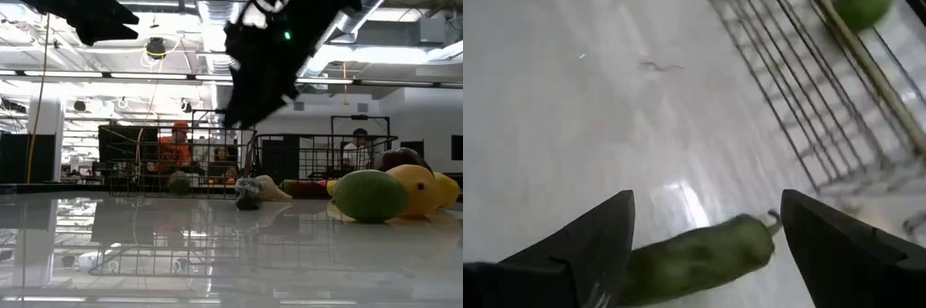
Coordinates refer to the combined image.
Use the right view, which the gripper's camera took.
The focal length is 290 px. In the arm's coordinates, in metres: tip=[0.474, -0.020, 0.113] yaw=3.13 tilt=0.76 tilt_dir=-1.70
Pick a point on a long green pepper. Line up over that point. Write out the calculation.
Long green pepper: at (700, 252)
Spot straight below the gripper: (681, 234)
Gap right in the picture ≈ 0.012 m
Gap up in the picture ≈ -0.012 m
Picture right, in the arm's axes = (cos(yaw), sin(yaw)) = (cos(3.13), sin(3.13)) = (-1.000, 0.012)
Picture up, in the arm's axes = (-sin(yaw), cos(yaw)) = (-0.012, -1.000)
Move = gap right × picture right + gap up × picture up = 0.012 × (-1.000, 0.012) + (-0.012) × (-0.012, -1.000) = (-0.012, 0.012) m
New position = tip + move = (0.474, -0.020) + (-0.012, 0.012) = (0.462, -0.008) m
Distance to move = √((-0.012)² + 0.012²) = 0.017 m
Lined up already (within 0.02 m)? 0.017 < 0.02, so yes
